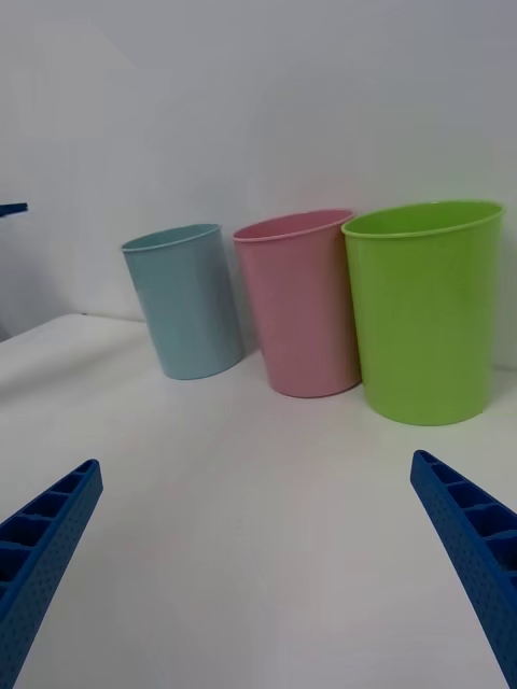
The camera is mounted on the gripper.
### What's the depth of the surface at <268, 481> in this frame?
The distance between the lens and the surface at <268, 481> is 44.1 cm.

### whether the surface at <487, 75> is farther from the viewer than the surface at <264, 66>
no

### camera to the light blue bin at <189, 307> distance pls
The distance from the camera to the light blue bin at <189, 307> comes out to 61.5 cm.

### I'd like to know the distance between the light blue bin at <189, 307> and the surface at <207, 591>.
The distance from the light blue bin at <189, 307> to the surface at <207, 591> is 37.8 cm.

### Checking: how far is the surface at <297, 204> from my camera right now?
The distance from the camera to the surface at <297, 204> comes out to 58.7 cm.

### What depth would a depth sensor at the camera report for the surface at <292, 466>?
Seen from the camera, the surface at <292, 466> lies at a depth of 45.4 cm.

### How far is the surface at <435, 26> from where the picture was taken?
From where the picture was taken, the surface at <435, 26> is about 39.2 cm away.

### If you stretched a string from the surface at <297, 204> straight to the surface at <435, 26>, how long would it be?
The estimated distance from the surface at <435, 26> to the surface at <297, 204> is 24.6 cm.

